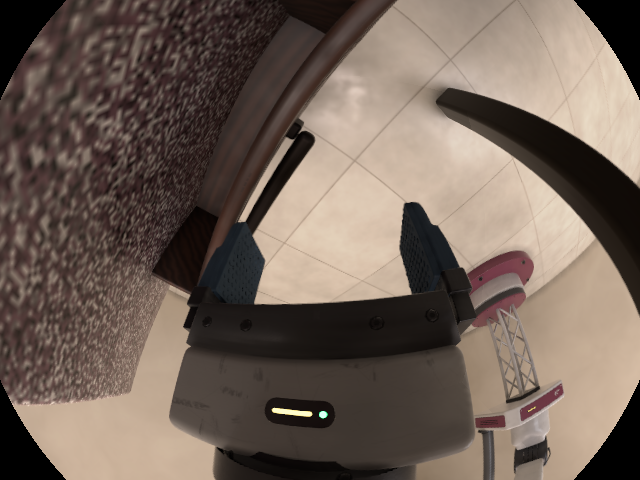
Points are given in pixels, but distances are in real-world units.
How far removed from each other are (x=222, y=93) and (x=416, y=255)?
23.2cm

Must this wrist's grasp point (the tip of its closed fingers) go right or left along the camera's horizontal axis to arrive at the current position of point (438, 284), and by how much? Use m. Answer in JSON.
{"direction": "right", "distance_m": 0.045}

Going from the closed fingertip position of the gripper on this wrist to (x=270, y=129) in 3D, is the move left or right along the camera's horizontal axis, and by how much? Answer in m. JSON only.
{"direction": "left", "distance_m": 0.031}

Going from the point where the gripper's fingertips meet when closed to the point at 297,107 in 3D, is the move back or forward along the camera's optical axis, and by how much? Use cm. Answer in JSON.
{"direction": "back", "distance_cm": 3.7}

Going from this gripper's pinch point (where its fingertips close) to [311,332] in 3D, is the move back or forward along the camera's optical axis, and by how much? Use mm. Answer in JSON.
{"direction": "back", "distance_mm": 71}

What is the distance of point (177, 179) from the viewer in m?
0.192

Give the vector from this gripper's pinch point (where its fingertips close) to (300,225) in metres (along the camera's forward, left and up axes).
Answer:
(0.497, 0.062, 0.040)

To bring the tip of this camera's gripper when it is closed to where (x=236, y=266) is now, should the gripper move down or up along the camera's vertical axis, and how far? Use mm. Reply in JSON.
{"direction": "down", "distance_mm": 18}

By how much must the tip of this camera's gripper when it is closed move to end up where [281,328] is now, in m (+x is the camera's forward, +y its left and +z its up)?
(-0.069, 0.016, -0.031)

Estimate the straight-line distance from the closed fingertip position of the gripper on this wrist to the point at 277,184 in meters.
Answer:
0.073

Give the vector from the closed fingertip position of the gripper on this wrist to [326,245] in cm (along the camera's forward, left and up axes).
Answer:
(55.1, -1.7, -2.1)

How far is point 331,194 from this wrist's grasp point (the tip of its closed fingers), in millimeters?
435

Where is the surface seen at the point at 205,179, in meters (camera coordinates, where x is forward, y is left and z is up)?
(0.303, 0.189, 0.100)

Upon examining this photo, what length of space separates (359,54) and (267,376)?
19.45 inches

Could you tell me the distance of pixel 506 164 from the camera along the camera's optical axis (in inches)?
16.49

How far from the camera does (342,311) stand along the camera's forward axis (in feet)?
0.209

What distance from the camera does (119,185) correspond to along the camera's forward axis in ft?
0.294

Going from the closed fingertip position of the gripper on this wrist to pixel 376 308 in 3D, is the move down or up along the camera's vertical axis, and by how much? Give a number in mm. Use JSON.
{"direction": "down", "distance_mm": 25}

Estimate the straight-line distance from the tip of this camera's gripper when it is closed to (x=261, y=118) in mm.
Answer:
207

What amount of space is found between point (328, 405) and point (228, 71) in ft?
0.799
